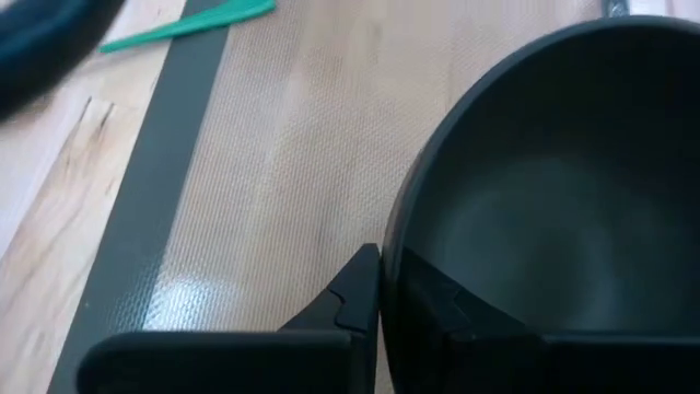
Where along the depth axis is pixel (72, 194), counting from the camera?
15.3 centimetres
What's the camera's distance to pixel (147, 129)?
16.8 centimetres
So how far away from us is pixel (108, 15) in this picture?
18.4 centimetres
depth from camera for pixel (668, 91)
12.0 centimetres
